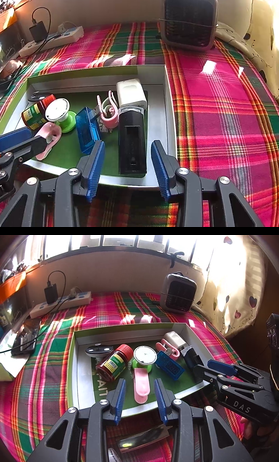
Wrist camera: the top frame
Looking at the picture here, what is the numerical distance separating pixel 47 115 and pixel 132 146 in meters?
0.108

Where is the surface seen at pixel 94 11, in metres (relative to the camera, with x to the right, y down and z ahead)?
(-0.142, -0.343, 0.372)

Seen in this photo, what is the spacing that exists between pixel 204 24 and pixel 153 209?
29.6 centimetres

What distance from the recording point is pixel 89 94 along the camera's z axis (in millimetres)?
203

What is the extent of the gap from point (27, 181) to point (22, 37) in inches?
28.55

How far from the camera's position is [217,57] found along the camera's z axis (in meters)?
0.258

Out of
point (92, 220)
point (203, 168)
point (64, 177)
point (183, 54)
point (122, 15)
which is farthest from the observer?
point (122, 15)

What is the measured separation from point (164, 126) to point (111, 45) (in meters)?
0.241

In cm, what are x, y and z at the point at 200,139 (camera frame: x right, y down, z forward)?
(7.2, 3.0, 15.5)

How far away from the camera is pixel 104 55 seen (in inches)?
10.75

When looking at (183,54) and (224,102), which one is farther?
(183,54)

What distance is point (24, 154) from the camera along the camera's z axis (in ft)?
0.310

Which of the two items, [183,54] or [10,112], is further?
[183,54]

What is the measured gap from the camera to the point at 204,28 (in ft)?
0.711

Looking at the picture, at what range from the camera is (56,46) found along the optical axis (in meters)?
0.344

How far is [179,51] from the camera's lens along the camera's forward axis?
0.267m

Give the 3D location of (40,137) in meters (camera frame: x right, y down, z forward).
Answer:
(-0.101, 0.026, 0.119)

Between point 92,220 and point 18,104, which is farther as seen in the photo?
point 18,104

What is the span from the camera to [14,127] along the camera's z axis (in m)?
0.167

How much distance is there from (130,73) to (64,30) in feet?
1.140

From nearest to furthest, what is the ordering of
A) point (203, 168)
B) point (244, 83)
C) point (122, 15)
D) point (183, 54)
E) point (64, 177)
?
point (64, 177), point (203, 168), point (244, 83), point (183, 54), point (122, 15)

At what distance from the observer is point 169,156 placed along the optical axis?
95mm

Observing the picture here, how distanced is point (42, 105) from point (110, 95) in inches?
3.75
